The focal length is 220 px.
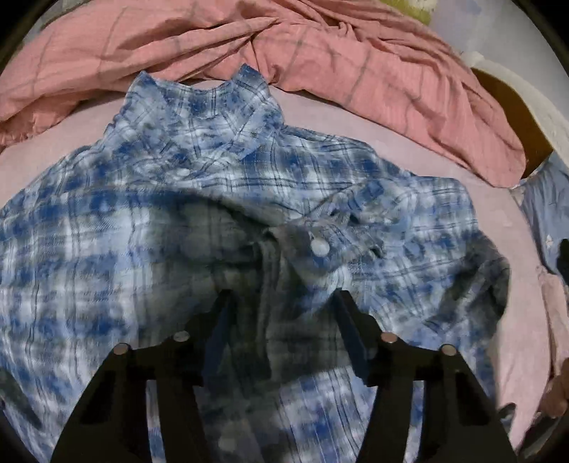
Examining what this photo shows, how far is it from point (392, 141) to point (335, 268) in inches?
10.99

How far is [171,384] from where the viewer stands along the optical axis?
5.2 cm

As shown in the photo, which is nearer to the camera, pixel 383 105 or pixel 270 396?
pixel 270 396

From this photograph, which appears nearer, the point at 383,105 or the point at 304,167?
the point at 304,167

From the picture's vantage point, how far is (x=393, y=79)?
25.3 centimetres

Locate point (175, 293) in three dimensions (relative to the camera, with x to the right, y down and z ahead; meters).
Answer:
(-0.063, 0.032, 0.114)

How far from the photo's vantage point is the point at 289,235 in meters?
0.123

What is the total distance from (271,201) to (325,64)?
25.7 centimetres

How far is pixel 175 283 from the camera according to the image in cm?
11.5

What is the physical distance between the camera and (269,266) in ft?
0.392

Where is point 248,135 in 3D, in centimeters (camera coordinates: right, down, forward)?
(-3.3, -9.7, 18.9)

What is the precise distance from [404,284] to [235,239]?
0.148 m

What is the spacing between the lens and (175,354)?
6.6 cm

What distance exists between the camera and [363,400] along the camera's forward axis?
113 millimetres

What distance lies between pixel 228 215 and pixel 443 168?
0.393 metres

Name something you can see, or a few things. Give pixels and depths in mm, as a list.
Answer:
- blue-and-white plaid button-up shirt (199, 199): 131 mm
- white button (319, 246): 120 mm

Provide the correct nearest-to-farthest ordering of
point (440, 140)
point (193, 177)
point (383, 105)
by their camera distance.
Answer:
point (193, 177)
point (383, 105)
point (440, 140)

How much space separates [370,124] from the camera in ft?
0.964
